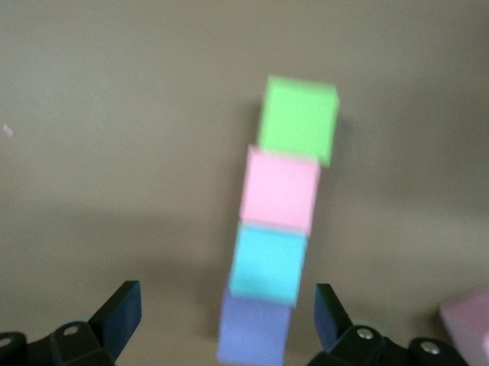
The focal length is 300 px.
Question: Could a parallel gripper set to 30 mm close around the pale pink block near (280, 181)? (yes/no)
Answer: no

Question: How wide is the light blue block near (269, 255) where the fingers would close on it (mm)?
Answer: 59 mm

